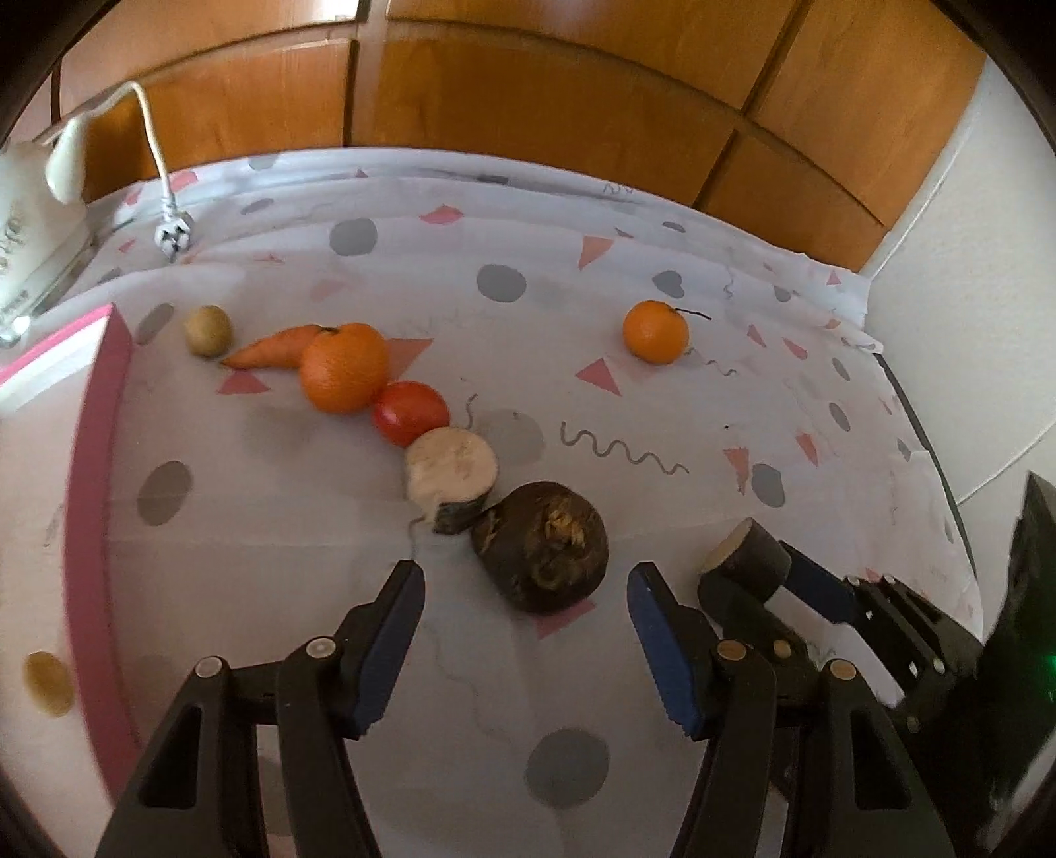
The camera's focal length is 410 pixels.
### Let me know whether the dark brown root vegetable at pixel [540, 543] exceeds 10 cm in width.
no

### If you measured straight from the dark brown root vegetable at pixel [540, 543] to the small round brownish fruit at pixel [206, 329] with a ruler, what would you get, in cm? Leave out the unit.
18.2

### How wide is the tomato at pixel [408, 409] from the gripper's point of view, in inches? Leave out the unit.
1.1

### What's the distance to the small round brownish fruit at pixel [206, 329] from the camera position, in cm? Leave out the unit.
14.3

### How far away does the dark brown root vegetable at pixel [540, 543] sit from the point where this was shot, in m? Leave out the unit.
0.129

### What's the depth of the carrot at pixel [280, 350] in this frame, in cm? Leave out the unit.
15.5

